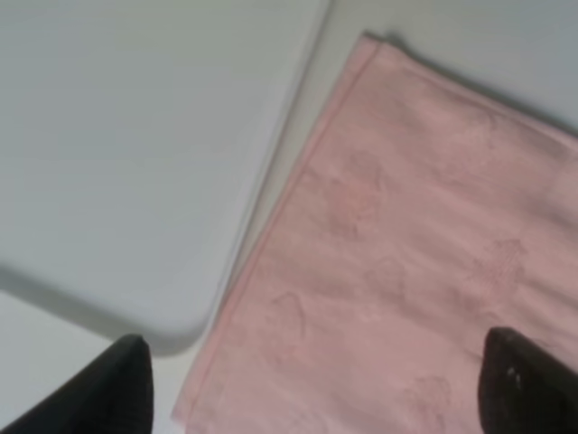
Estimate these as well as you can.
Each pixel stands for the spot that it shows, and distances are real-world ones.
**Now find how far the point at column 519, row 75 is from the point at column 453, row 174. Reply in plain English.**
Best guess: 6.1 centimetres.

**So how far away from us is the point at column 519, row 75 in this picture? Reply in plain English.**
Close to 28.6 centimetres.

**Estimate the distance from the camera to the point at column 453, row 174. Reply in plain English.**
Estimated at 28.8 centimetres.

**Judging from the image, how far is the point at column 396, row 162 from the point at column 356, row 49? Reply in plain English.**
approx 6.6 centimetres

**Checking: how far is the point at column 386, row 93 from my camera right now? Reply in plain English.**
Somewhere near 29.5 centimetres.

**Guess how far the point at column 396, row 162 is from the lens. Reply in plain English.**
29.4 centimetres from the camera.

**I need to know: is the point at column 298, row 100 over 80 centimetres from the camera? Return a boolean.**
false

